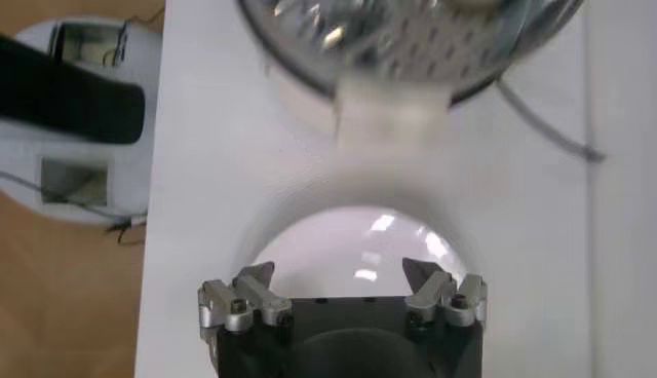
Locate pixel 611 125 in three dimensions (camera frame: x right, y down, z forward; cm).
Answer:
(39.9, -9.8, 47.5)

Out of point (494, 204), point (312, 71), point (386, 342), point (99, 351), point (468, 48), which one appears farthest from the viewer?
point (99, 351)

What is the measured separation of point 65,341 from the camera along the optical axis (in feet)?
3.550

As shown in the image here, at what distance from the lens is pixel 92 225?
3.624ft

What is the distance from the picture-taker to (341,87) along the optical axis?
249 millimetres

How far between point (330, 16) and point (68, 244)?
3.987 ft

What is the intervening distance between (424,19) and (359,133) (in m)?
0.145

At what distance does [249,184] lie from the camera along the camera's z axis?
437 millimetres

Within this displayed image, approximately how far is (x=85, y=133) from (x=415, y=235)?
2.750ft

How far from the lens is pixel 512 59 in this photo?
0.945 feet

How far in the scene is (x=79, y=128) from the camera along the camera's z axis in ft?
2.647

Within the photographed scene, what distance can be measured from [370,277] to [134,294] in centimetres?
99.1

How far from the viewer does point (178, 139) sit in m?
0.434

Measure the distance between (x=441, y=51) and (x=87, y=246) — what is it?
1.238 meters

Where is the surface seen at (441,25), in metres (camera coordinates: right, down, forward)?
(0.104, -0.158, 0.313)

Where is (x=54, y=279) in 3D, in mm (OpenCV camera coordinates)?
(-899, 276, 1090)

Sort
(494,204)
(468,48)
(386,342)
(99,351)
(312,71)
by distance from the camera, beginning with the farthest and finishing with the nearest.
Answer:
(99,351) → (494,204) → (468,48) → (312,71) → (386,342)

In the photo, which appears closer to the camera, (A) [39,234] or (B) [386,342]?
(B) [386,342]

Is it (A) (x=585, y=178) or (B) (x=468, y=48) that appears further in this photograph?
(A) (x=585, y=178)

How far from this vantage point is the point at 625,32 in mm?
488

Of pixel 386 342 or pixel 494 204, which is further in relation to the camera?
pixel 494 204

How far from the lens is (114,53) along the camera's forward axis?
3.233 ft

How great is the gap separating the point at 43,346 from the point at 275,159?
118.5 cm
